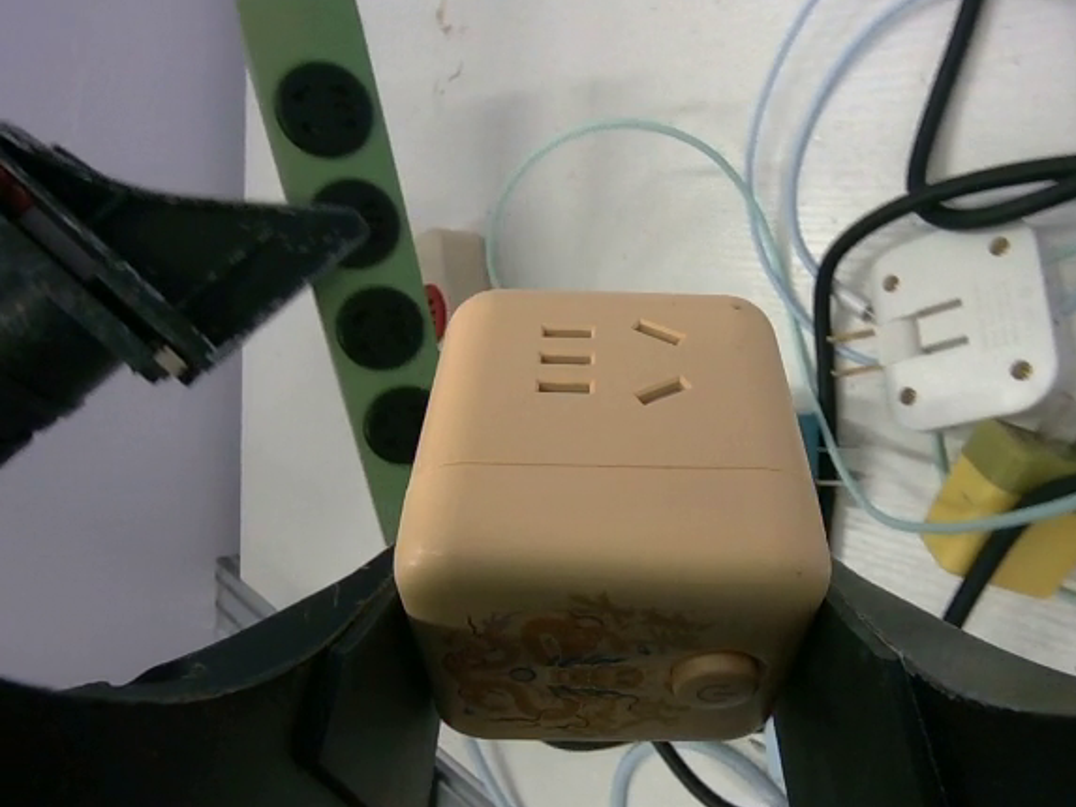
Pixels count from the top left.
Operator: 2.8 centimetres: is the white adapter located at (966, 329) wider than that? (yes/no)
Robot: yes
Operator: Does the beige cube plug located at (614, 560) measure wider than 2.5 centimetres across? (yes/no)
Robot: yes
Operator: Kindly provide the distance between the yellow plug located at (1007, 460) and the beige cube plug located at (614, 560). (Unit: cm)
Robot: Estimated: 16.5 centimetres.
